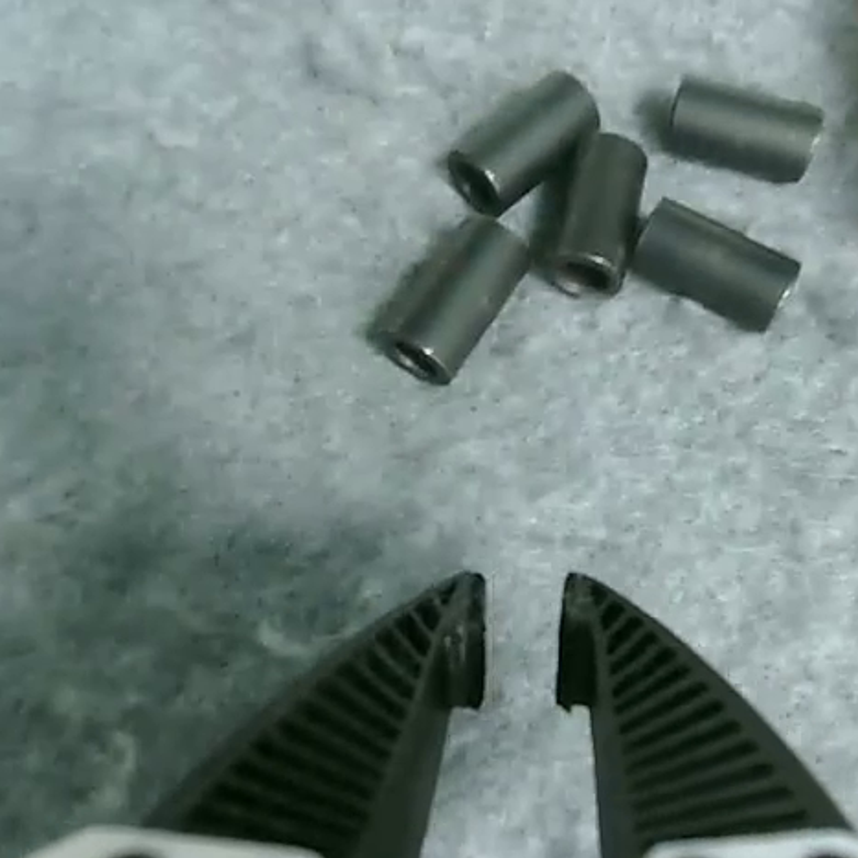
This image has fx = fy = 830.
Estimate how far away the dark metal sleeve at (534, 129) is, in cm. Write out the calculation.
Actual size ≈ 3.7 cm
Edges: (461, 195), (583, 86)
Size in the image = √((583 - 461)² + (195 - 86)²) = 164 px
Distance = focal length × actual size / size in the image = 830 × 3.7 / 164 = 18.7 cm
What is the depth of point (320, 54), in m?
0.207
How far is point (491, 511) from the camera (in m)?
0.167
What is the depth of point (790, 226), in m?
0.198
